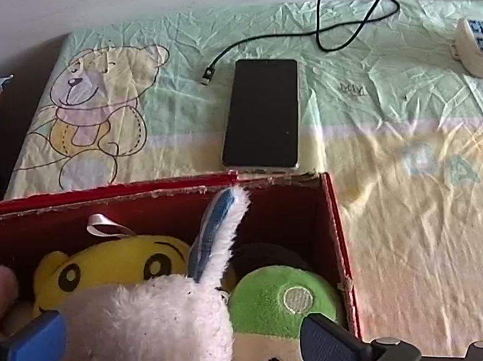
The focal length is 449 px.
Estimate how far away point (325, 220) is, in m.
0.240
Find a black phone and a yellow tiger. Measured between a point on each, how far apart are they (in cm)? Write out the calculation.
Black phone: pixel (262, 112), depth ≈ 44.7 cm
Yellow tiger: pixel (118, 264), depth ≈ 25.3 cm
Gap in the image plane ≈ 17.5 cm
Depth gap = 44.7 − 25.3 = 19.4 cm
Total distance = √(gap in the image plane² + depth gap²) = √(17.5² + 19.4²) = 26.1 cm
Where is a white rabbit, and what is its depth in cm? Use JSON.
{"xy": [154, 345], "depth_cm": 16.3}
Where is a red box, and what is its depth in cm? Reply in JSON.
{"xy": [340, 237], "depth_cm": 22.5}
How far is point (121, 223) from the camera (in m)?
0.282
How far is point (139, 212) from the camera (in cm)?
27.4
